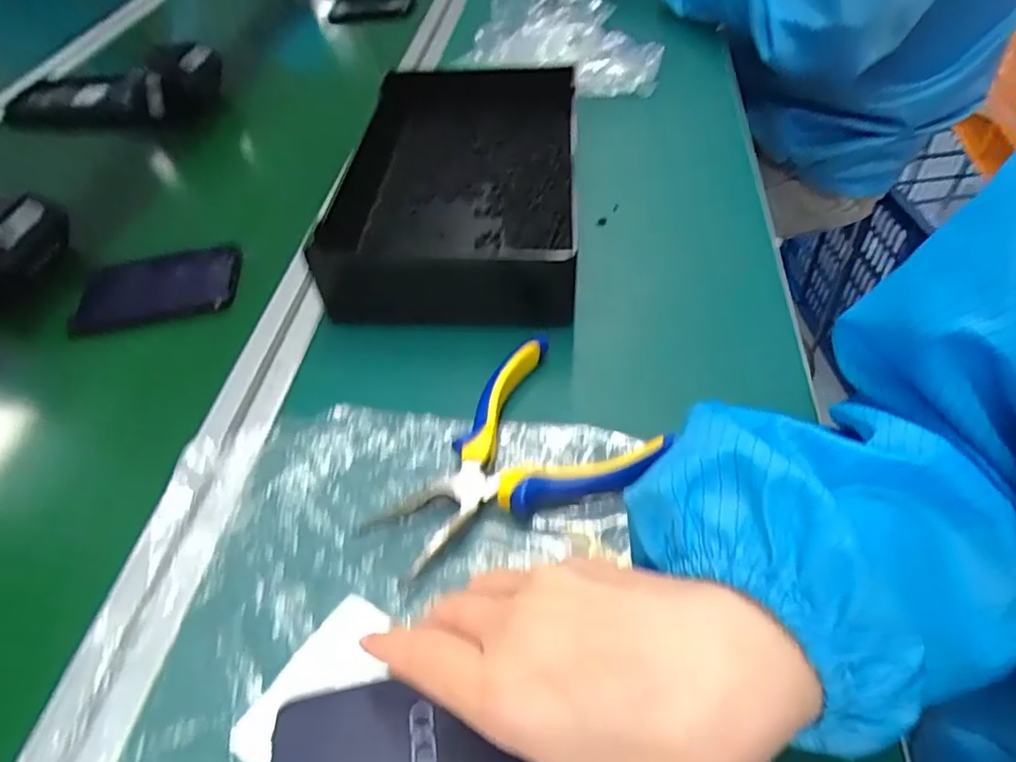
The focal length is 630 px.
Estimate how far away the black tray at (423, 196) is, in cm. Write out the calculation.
Opposite edges: (305, 251), (577, 251)
Actual span across the view ≈ 20.1 cm
Apparent span = 577 − 305 = 272 px
Distance from the camera = focal length × actual span / apparent span = 630 × 20.1 / 272 = 46.6 cm
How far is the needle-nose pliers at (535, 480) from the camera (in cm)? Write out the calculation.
Opposite edges: (538, 337), (374, 526)
Actual span across the view ≈ 12.4 cm
Apparent span = √((538 − 374)² + (526 − 337)²) = 250 px
Distance from the camera = focal length × actual span / apparent span = 630 × 12.4 / 250 = 31.2 cm
